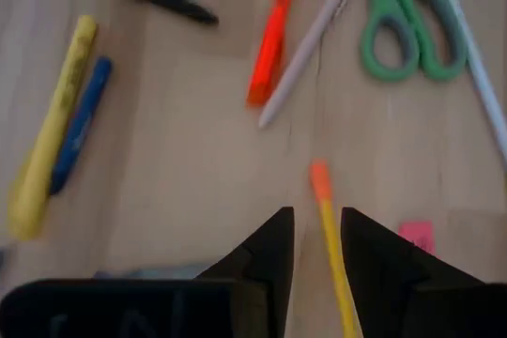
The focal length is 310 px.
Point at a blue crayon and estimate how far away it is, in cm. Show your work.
Position in the image: (82, 122)
Opposite edges: (52, 194), (106, 57)
Span in the image = sqrt((106 - 52)**2 + (194 - 57)**2) = 147 px
Real span ~ 8.8 cm
Depth = focal length * real span / span in the image = 310 * 8.8 / 147 = 18.6 cm
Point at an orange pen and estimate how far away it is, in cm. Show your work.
Position in the image: (269, 52)
Opposite edges: (259, 50), (284, 57)
Span in the image = sqrt((284 - 259)**2 + (57 - 50)**2) = 26 px
Real span ~ 1.7 cm
Depth = focal length * real span / span in the image = 310 * 1.7 / 26 = 20.3 cm
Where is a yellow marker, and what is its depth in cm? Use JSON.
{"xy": [49, 131], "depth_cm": 17.3}
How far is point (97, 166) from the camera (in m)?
0.181
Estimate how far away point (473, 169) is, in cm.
20.3
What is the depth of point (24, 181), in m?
0.176
